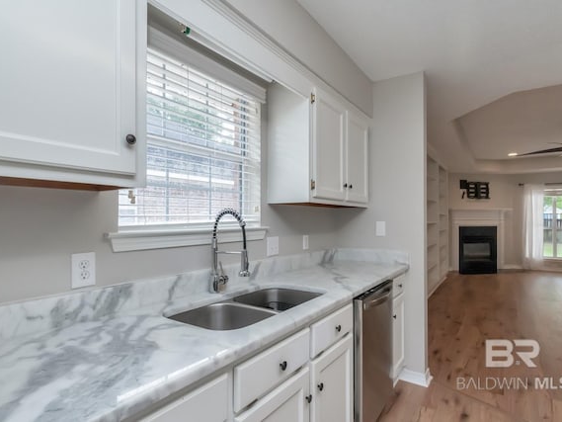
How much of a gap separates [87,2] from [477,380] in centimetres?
327

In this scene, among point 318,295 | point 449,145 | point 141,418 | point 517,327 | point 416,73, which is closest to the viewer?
point 141,418

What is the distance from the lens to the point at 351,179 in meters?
2.47

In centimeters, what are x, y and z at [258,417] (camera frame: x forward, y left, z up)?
(104, 7, -65)

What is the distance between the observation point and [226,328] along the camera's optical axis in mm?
1529

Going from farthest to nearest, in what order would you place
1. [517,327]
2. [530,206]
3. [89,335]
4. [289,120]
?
[530,206]
[517,327]
[289,120]
[89,335]

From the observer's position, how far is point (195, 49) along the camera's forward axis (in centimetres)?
163

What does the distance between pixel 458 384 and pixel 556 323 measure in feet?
7.87

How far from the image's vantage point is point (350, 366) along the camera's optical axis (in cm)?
167

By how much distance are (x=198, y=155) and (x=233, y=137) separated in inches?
11.7

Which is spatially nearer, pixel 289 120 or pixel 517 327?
pixel 289 120

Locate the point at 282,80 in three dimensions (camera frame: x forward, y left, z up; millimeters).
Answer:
(1784, -13, 710)

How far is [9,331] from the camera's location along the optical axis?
103cm

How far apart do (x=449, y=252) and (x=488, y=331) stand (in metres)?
4.37

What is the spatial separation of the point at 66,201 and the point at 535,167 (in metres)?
8.94

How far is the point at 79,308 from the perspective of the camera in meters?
1.18

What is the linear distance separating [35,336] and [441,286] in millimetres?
6414

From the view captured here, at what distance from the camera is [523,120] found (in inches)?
167

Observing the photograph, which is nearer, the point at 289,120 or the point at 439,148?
the point at 289,120

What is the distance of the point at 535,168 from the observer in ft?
23.6

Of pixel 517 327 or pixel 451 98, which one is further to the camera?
pixel 517 327

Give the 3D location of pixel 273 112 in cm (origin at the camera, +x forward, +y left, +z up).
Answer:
(213, 5, 64)

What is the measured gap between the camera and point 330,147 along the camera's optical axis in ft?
7.22
